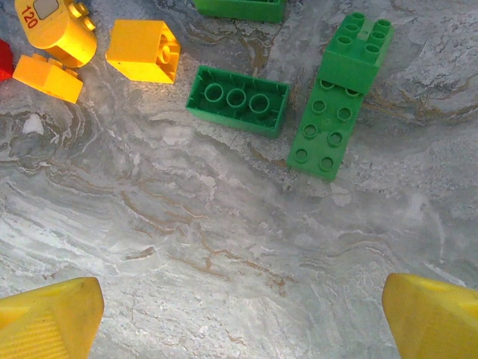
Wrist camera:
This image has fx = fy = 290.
### Which of the orange-yellow brick located at x=143, y=51 or the green brick located at x=332, y=108 has the larger y coordinate if y increases downward in the image?
Options: the green brick | the orange-yellow brick
the green brick

### If this photo were flipped top-to-bottom, would the green brick located at x=332, y=108 appear to the left or right of the orange-yellow brick located at x=143, y=51?
Options: right | left
right

### Moving a pointer leftward across the image, is the orange-yellow brick located at x=143, y=51 reached after the green brick located at x=332, y=108?
Options: no | yes
yes

### Sliding a ruler held flat across the picture from its bottom edge upward, which of the orange-yellow brick located at x=143, y=51 or the green brick located at x=332, y=108 does the ruler reach first?
Options: the green brick | the orange-yellow brick
the green brick

